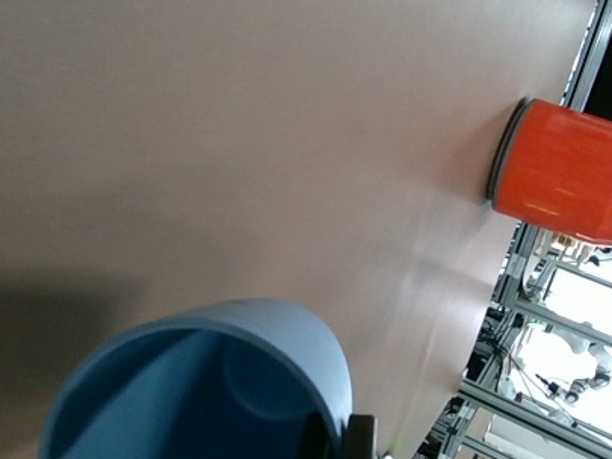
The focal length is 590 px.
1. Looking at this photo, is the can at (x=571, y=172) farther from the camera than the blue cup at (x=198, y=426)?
yes
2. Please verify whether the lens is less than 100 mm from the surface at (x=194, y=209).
no
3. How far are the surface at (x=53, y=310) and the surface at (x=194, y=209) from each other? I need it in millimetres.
approx. 74 mm
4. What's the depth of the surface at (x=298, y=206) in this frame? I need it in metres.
approx. 0.354 m
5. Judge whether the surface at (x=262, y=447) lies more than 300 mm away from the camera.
no
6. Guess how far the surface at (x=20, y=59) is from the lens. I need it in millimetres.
approx. 175 mm
